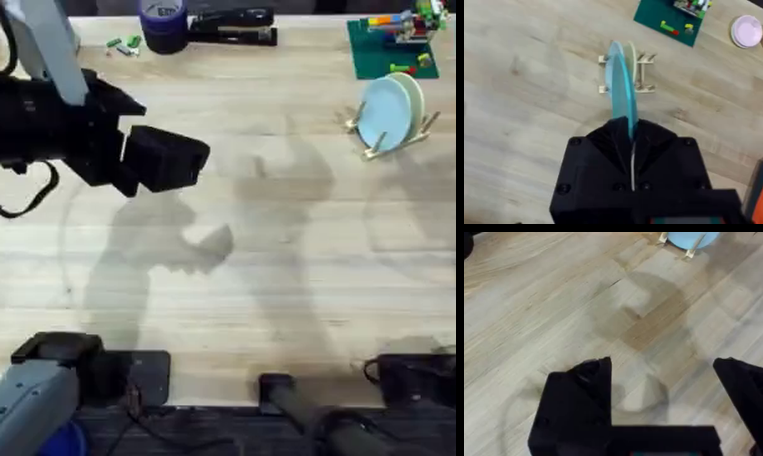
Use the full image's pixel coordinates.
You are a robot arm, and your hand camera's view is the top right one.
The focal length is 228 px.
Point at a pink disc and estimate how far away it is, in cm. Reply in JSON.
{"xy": [747, 31], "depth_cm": 58.3}
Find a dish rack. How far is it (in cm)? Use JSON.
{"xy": [643, 79], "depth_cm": 52.9}
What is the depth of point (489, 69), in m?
0.475
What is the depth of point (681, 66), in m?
0.559
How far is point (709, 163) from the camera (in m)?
0.566
